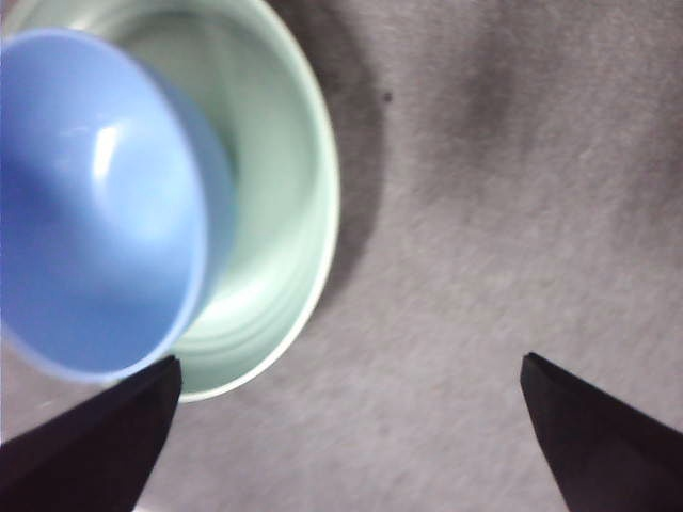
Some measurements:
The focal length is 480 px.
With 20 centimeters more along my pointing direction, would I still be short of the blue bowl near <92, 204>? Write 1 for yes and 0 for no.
0
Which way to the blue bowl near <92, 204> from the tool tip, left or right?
left
